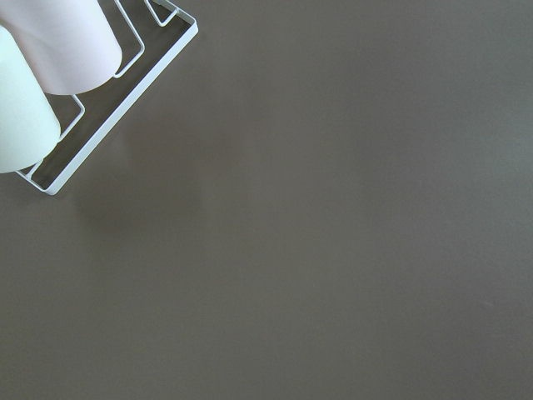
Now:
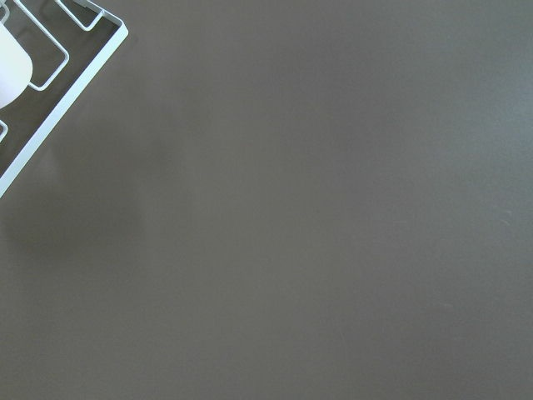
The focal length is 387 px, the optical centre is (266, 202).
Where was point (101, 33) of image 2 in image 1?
[173, 30]
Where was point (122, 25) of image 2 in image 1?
[194, 23]
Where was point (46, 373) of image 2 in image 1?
[106, 339]
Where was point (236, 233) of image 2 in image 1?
[290, 222]
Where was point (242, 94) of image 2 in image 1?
[301, 94]
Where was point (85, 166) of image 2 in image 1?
[152, 150]
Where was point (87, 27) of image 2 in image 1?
[162, 23]
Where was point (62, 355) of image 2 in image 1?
[121, 323]
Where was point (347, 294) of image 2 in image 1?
[392, 286]
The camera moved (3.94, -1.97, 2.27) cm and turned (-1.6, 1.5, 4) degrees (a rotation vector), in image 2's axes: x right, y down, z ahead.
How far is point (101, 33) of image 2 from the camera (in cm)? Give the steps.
Same point in image 1: (173, 30)
Lens distortion: small
Corrected for the turn = (173, 30) rotated by (1.6, -1.5, -4) degrees = (149, 23)
Disparity in x = 149 - 101 = 48 px
Pixels from centre = 149 - 266 = -117 px
Depth = (focal length * move right - pixels from centre * move ahead) / disparity = (387 * 3.94 - (-117) * 2.27) / 48 = (1524.78 - (-265.59)) / 48 = 1790.37 / 48 = 37.3 cm
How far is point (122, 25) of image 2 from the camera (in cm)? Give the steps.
Same point in image 1: (194, 23)
Lens distortion: small
Corrected for the turn = (194, 23) rotated by (1.6, -1.5, -4) degrees = (169, 15)
Disparity in x = 169 - 122 = 47 px
Pixels from centre = 169 - 266 = -97 px
Depth = (focal length * move right - pixels from centre * move ahead) / disparity = (387 * 3.94 - (-97) * 2.27) / 47 = (1524.78 - (-220.19)) / 47 = 1744.97 / 47 = 37.1 cm
